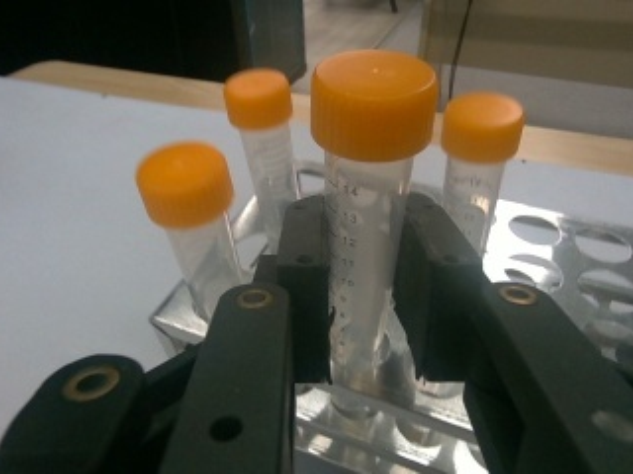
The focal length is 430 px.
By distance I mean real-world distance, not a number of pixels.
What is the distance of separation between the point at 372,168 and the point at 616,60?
1.485m

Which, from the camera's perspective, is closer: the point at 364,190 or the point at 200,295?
the point at 364,190

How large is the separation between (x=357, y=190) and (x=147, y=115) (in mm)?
378

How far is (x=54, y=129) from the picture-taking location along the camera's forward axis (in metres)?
0.386

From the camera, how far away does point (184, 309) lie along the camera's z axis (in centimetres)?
13.7

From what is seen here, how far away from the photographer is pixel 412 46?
252.0 centimetres

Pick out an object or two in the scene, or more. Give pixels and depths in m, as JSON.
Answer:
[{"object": "orange screw cap", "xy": [372, 109], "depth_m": 0.063}]

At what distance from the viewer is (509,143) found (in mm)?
109

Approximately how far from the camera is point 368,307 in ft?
0.307

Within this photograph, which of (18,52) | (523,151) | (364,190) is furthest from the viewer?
(18,52)

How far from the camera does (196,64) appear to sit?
1.449 m

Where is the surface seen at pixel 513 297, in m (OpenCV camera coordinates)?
(0.034, 0.010, 0.072)

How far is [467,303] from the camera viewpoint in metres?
0.076

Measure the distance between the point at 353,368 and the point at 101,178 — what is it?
0.952 feet

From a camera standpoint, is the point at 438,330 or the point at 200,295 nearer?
the point at 438,330

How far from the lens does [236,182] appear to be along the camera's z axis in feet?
1.035

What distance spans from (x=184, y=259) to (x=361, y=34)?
2.907 metres

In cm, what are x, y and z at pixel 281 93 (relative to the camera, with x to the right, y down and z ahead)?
(-1.0, -4.4, 13.2)
